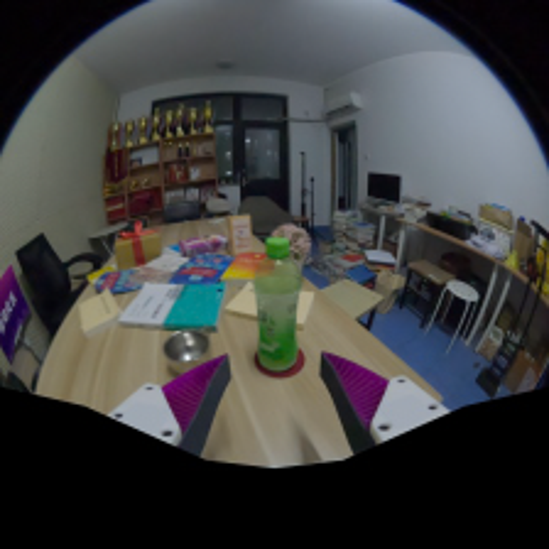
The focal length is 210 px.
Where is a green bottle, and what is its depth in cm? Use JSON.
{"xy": [278, 278], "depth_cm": 24.1}
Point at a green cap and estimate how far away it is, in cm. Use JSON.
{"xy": [278, 248], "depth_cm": 23.9}
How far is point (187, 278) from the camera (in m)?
0.602
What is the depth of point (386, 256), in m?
2.029
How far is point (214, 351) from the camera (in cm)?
37.3
